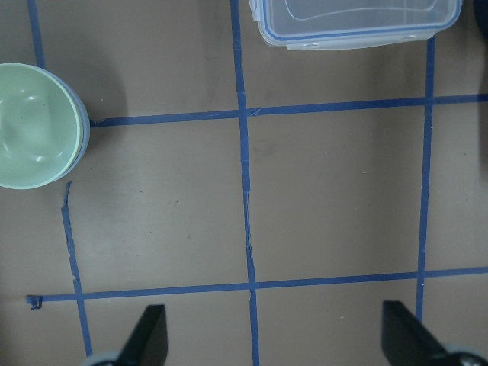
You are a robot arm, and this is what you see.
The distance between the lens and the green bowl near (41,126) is forty-four centimetres.
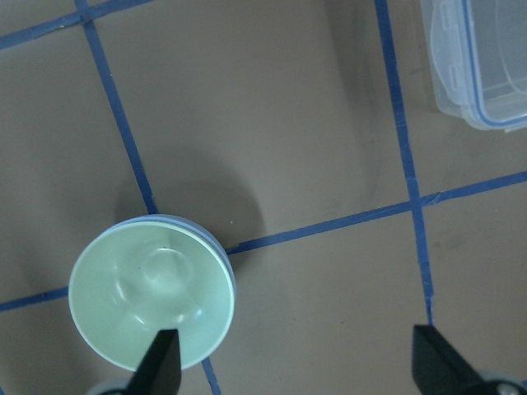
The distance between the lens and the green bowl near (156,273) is thirty-seven centimetres.
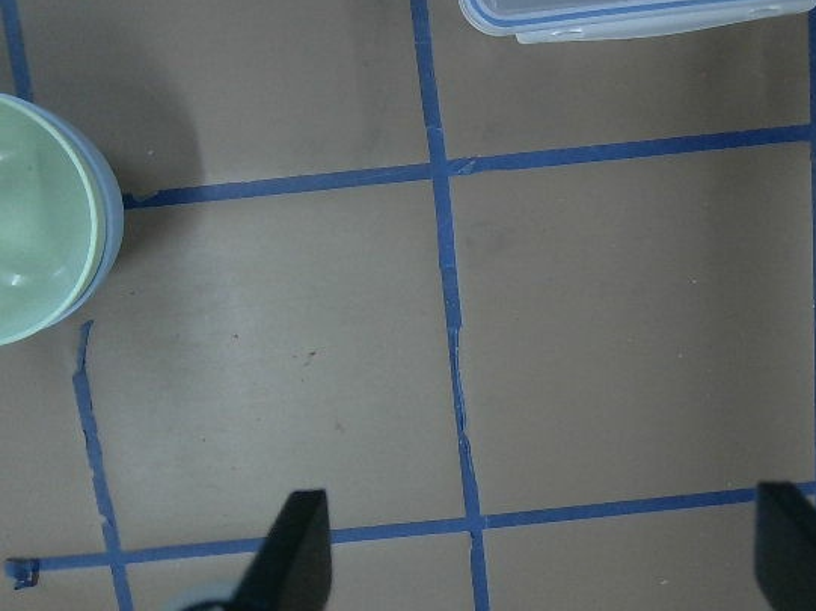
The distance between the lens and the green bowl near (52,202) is forty-two centimetres.
